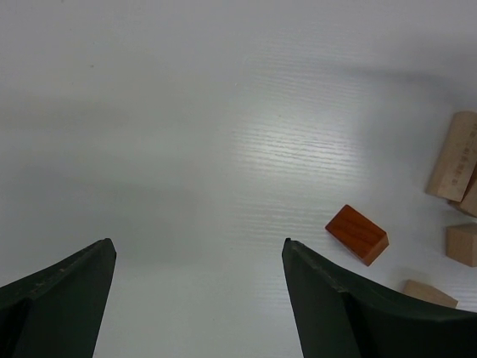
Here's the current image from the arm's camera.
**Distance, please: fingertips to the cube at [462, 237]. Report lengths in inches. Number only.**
10.6

